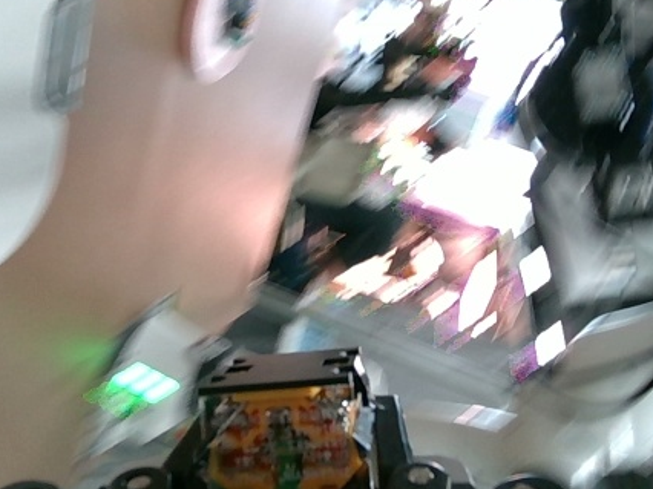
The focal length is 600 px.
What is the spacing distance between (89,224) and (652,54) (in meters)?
0.59

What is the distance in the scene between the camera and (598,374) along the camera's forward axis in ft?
1.37

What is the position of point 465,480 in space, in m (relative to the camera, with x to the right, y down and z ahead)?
(0.031, 0.052, 0.135)

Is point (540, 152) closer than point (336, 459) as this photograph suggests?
No

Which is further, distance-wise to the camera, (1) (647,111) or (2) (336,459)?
(1) (647,111)

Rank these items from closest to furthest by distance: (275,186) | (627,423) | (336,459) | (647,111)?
1. (336,459)
2. (647,111)
3. (627,423)
4. (275,186)

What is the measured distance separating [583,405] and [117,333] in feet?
2.12

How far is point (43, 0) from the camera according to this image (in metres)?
0.26

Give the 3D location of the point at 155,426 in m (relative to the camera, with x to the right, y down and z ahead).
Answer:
(-0.247, 0.263, 0.882)

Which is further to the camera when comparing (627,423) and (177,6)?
(177,6)

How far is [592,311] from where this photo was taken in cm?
37.9

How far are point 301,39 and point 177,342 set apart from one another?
0.63m

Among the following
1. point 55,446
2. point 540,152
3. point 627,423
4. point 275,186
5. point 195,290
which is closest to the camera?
point 540,152

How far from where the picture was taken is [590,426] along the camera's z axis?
49.0cm

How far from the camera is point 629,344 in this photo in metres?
0.39

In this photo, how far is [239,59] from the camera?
0.90 meters

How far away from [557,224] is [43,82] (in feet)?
0.96

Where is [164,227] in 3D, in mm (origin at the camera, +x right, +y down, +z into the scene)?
(-238, -26, 882)

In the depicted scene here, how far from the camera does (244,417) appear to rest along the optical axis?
13.0 cm

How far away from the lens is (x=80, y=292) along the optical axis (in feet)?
2.37

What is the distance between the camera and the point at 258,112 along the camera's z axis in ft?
3.51

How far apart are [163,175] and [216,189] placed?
21.6 centimetres

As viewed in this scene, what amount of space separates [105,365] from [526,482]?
849 mm
